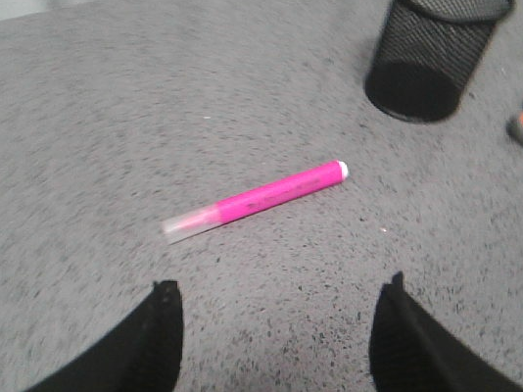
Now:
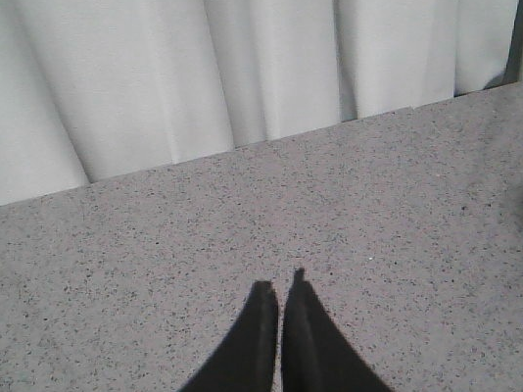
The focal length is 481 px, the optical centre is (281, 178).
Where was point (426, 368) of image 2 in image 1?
[258, 214]
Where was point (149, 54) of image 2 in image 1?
out of view
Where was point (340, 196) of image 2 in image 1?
[176, 57]
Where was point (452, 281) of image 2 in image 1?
[289, 133]
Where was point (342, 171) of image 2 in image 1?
[179, 31]
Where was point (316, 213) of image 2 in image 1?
[148, 75]
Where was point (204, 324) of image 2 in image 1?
[7, 196]
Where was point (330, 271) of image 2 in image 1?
[161, 133]
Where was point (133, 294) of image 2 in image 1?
out of view
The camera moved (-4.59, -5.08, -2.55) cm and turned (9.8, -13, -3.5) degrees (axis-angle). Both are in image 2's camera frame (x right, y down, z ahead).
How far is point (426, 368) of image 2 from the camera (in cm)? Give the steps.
Same point in image 1: (258, 214)
Lens distortion: small
Without the rotation = (258, 214) rotated by (-9.8, 13, 3.5) degrees = (364, 302)
Parallax in y = 302 - 368 = -66 px
Pixels from centre = 302 - 178 = 124 px
Depth = (focal length · move down - pixels from centre · move ahead) / parallax = (481 · (-5.08) - 124 · (-2.55)) / (-66) = (-2443.48 - (-316.2)) / (-66) = -2127.28 / (-66) = 32.2 cm
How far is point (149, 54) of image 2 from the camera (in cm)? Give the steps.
Same point in image 1: out of view, so can't triangulate
Estimated depth ≈ 44.0 cm
